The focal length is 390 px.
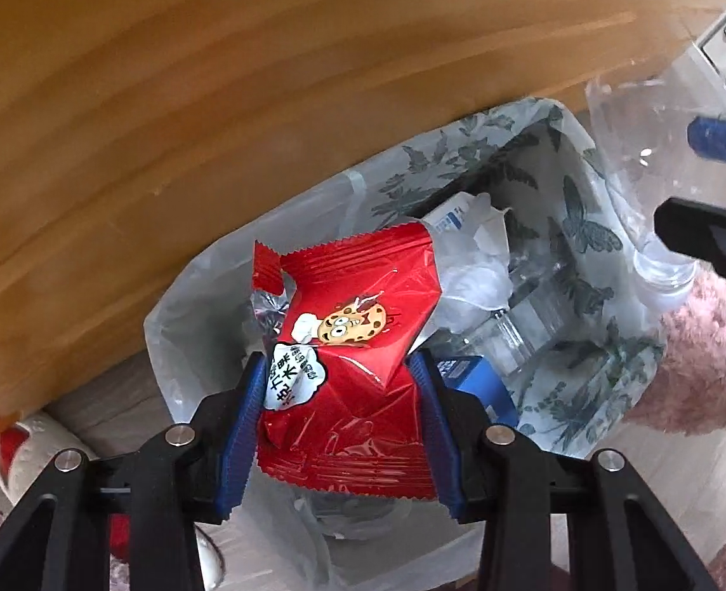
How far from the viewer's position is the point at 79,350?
0.586 feet

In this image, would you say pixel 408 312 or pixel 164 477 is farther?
pixel 408 312

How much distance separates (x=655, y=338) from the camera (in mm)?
203

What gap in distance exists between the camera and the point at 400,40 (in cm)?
10.0

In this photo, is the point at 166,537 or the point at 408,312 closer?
the point at 166,537

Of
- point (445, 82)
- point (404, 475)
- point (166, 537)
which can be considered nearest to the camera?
point (166, 537)

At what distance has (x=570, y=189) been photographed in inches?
8.87

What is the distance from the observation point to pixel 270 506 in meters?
0.159

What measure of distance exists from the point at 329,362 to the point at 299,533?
11.6 centimetres

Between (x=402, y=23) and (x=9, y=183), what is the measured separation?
11.2cm

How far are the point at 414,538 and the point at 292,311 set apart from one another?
14.0 cm

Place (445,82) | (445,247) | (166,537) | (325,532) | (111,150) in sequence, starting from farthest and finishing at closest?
(445,247)
(325,532)
(445,82)
(111,150)
(166,537)

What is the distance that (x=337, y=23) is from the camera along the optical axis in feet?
0.262

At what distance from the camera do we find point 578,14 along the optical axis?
133 millimetres

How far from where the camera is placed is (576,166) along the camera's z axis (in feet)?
0.692

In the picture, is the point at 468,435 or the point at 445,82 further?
the point at 445,82

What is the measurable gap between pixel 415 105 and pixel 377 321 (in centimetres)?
9.3

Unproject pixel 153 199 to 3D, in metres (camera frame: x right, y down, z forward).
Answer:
(-0.064, -0.028, 0.105)

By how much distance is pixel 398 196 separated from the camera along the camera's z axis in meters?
0.214

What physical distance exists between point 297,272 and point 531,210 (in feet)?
0.693

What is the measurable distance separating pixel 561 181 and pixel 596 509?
0.224 meters

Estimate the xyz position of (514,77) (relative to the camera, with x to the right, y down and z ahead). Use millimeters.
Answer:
(82, -111, 171)

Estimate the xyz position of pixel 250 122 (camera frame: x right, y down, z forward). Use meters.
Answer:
(-0.032, -0.049, 0.100)
